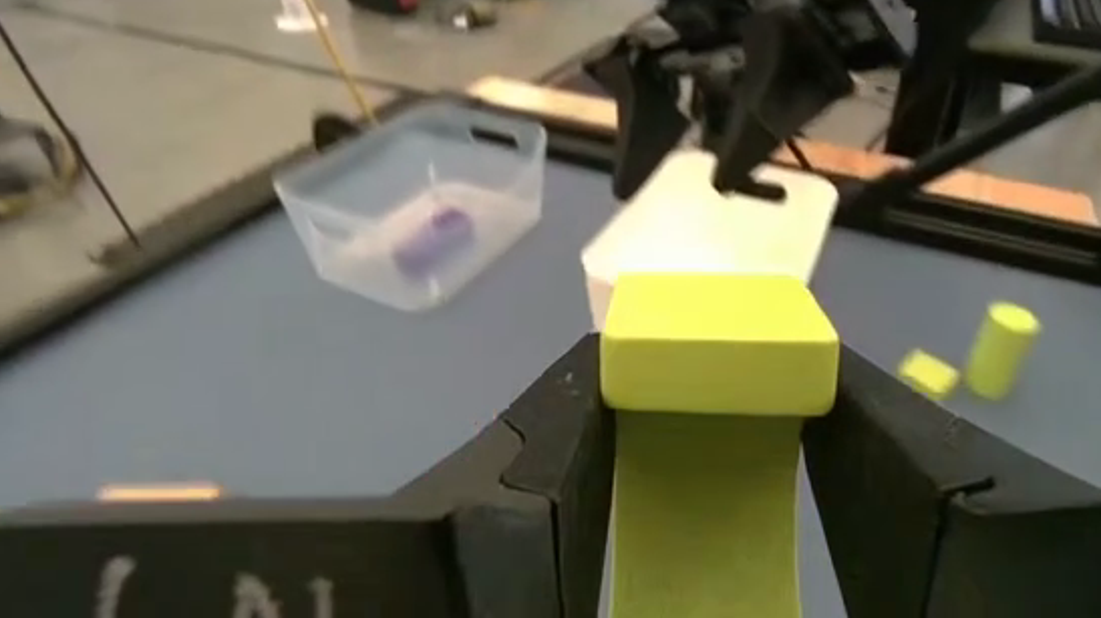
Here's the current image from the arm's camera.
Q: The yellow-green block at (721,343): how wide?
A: approximately 3.1 centimeters
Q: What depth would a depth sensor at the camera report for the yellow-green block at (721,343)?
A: approximately 8.4 centimeters
